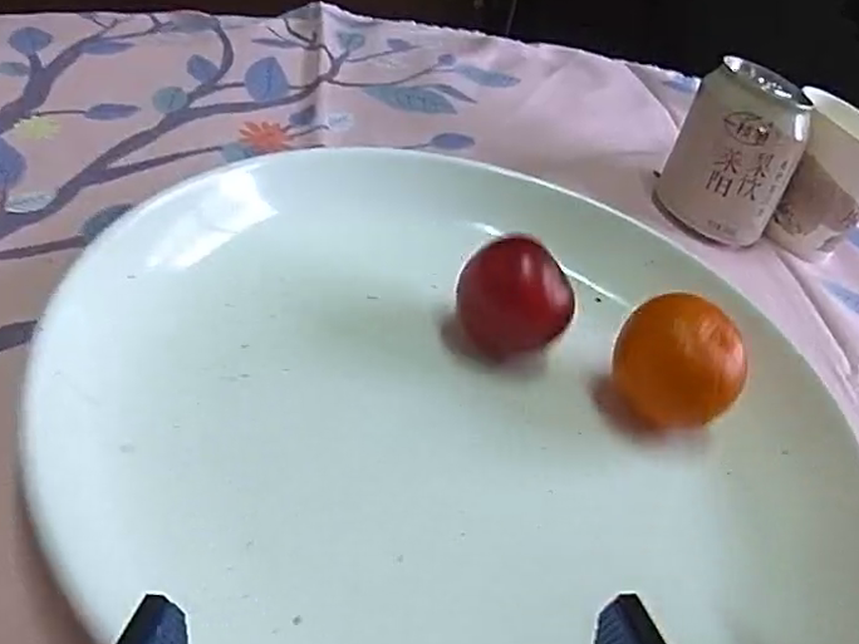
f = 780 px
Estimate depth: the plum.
9.4 in

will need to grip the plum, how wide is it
1.5 in

